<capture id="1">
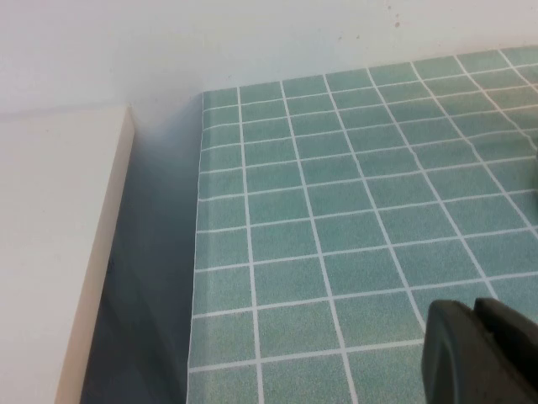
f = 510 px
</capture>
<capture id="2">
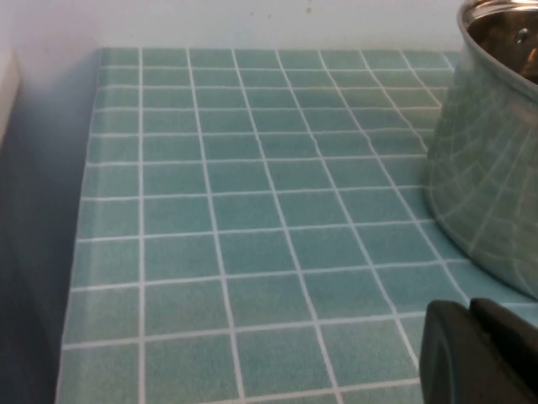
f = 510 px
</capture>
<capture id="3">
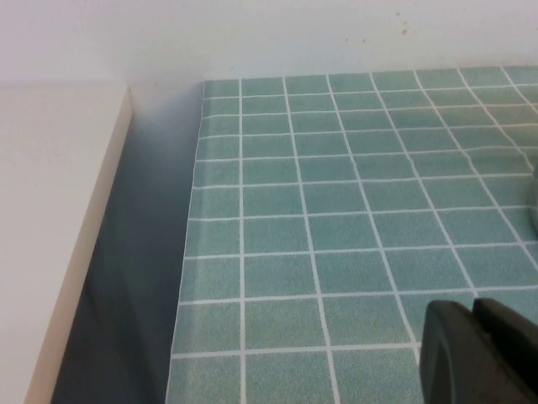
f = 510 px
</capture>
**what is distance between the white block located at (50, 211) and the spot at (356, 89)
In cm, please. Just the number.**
35.0

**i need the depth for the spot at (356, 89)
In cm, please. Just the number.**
58.0

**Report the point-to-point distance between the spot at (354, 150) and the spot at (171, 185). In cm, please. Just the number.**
31.6

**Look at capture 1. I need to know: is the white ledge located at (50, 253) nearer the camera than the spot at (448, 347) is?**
no

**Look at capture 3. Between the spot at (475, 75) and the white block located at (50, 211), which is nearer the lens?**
white block located at (50, 211)

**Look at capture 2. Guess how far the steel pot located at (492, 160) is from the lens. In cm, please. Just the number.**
33.0

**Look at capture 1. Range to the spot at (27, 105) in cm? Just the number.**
61.3

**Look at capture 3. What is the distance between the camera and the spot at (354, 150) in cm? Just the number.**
48.0

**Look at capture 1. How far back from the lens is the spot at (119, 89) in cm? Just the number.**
60.8

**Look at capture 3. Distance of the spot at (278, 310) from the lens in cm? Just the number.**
33.2

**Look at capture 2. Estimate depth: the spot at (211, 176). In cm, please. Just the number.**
41.2

